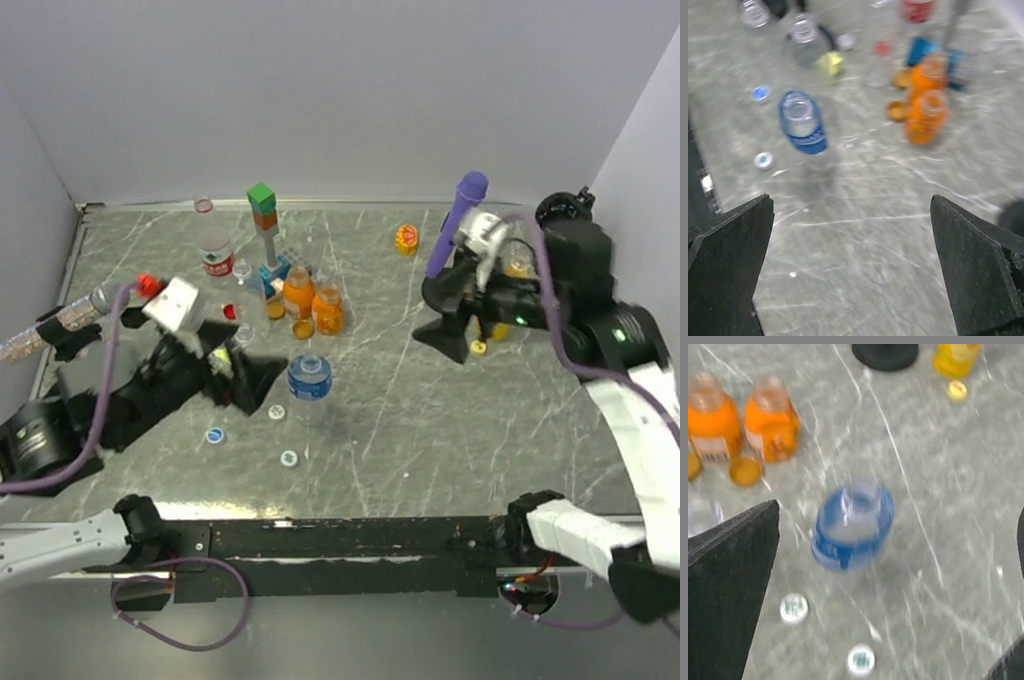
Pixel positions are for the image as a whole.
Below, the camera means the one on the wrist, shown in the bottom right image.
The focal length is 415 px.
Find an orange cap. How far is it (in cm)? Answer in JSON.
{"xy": [745, 469], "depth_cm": 52.6}
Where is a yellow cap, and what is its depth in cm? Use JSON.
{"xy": [957, 390], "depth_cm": 67.9}
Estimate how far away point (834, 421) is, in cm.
60.2
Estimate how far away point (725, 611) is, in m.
0.108
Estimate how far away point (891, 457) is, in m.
0.591
